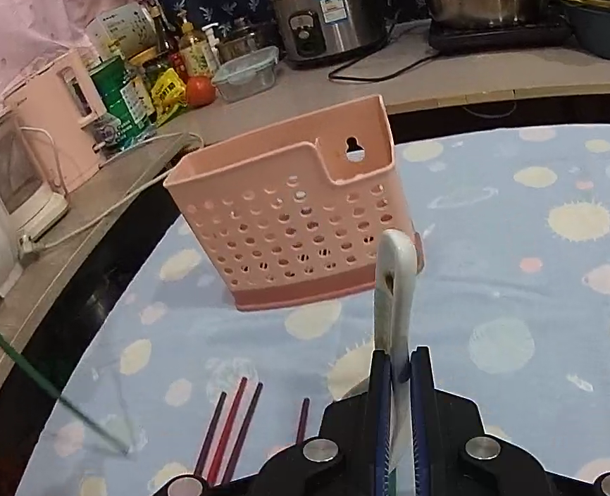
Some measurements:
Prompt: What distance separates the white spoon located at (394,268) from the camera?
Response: Close to 10.5 centimeters.

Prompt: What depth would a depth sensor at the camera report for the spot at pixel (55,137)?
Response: Roughly 72.0 centimeters from the viewpoint.

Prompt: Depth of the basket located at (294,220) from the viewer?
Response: Around 34.4 centimeters.

